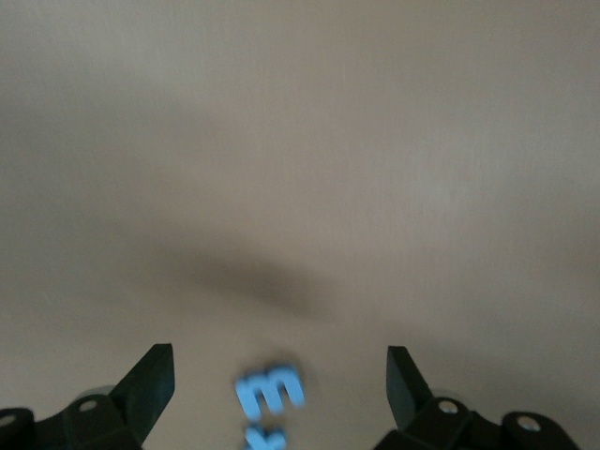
the spot at pixel x=93, y=199 distance from viewpoint (cm): 19.2
Euclidean the spot at pixel x=415, y=333–the spot at pixel x=121, y=142 (cm): 19.6
the spot at pixel x=415, y=333 distance from viewpoint (cm): 21.6
depth to the spot at pixel x=121, y=142 (cm): 18.7
estimated depth of the spot at pixel x=292, y=131 (cm): 19.1
the spot at pixel x=434, y=191 distance from viewpoint (cm): 20.0
camera depth of the spot at pixel x=318, y=262 (cm): 20.5
